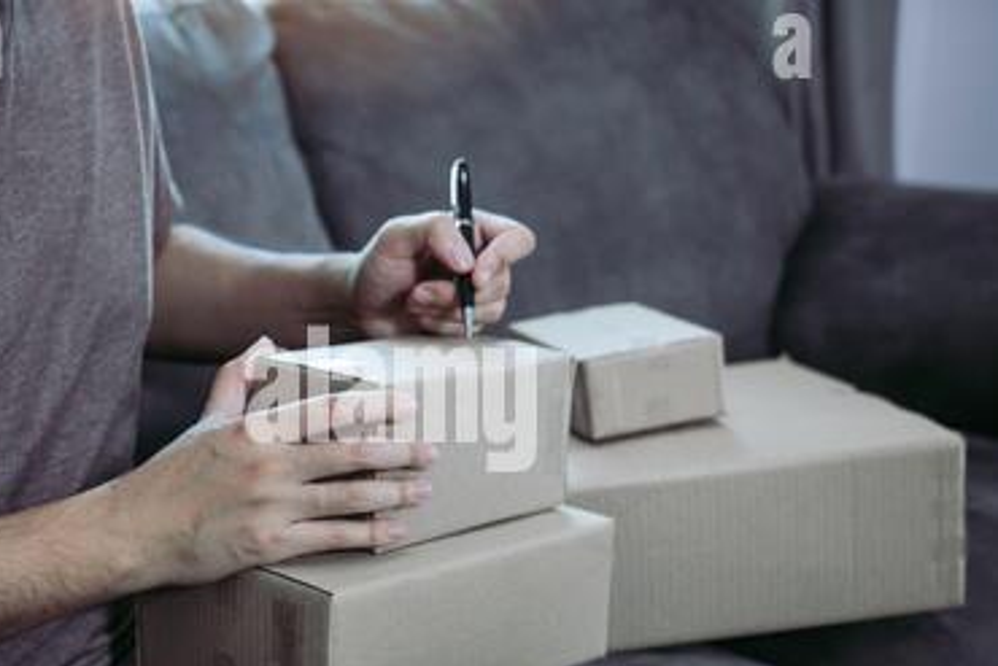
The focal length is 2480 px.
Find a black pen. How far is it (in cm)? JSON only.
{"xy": [467, 233], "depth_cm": 160.3}
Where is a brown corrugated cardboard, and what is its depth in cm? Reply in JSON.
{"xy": [387, 626], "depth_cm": 143.6}
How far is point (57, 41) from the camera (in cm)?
155.0
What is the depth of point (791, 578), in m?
1.717
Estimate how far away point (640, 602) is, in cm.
170.4
